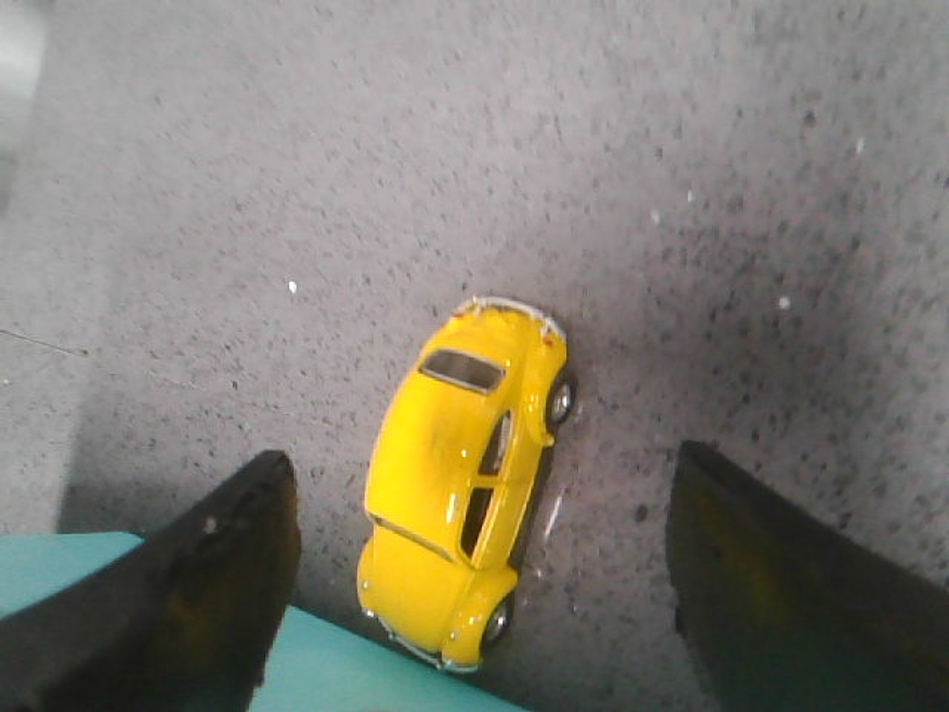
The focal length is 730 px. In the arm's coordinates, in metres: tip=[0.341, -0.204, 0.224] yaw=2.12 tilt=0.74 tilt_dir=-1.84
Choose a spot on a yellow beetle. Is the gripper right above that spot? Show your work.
Yellow beetle: at (482, 401)
Where the gripper would land: (665, 501)
Offset right in the image ≈ -0.040 m
Offset up in the image ≈ 0.025 m
Image right, in the arm's axes = (cos(yaw), sin(yaw)) = (cos(2.12), sin(2.12)) = (-0.522, 0.853)
Image up, in the arm's axes = (-sin(yaw), cos(yaw)) = (-0.853, -0.522)
Move = offset right * image right + offset up * image up = -0.040 * (-0.522, 0.853) + 0.025 * (-0.853, -0.522) = (0.000, -0.047) m
Goal = tip + move = (0.341, -0.204) + (0.000, -0.047) = (0.341, -0.251) m
Length of the move = sqrt(0.000^2 + (-0.047)^2) = 0.047 m
Lined up (within 0.02 m)? 0.047 >= 0.02, so no
